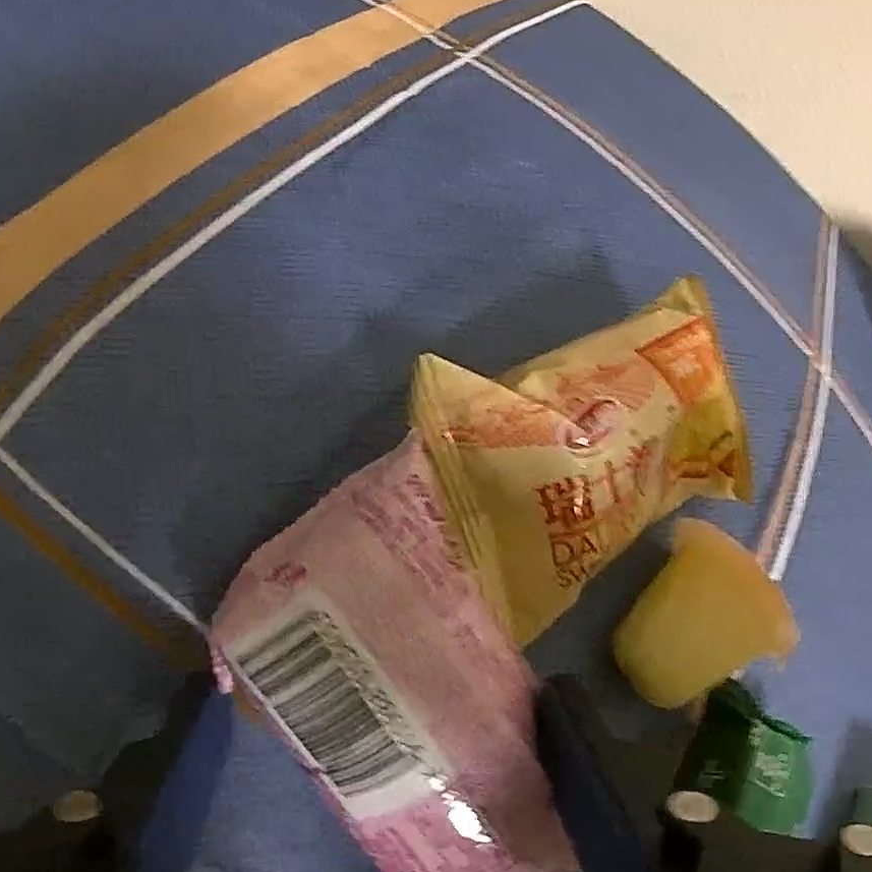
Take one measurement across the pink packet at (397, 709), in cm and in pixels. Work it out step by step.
Actual size ≈ 4.4 cm
Opposite edges: (305, 765), (511, 642)
Apparent size = √((511 − 305)² + (765 − 642)²) = 240 px
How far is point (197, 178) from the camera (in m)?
0.15
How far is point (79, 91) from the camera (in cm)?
14.3
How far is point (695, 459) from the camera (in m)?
0.15
